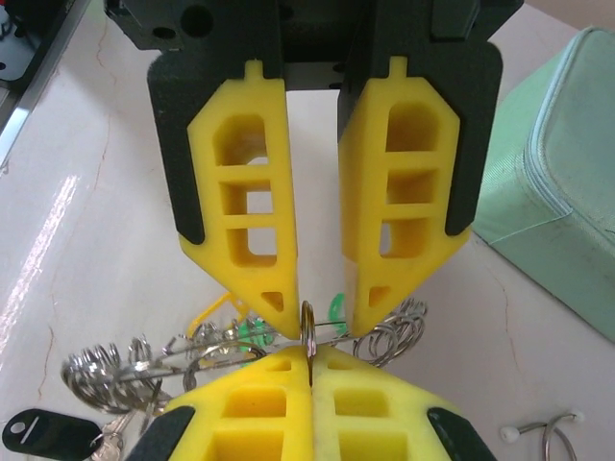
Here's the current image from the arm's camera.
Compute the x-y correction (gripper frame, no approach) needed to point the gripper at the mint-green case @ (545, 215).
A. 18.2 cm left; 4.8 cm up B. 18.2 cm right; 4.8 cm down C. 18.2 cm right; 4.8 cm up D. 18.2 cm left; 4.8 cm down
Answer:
B
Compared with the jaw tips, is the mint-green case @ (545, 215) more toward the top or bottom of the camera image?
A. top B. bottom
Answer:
A
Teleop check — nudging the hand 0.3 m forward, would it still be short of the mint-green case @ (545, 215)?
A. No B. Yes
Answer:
A
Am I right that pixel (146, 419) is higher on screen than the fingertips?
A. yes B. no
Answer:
B
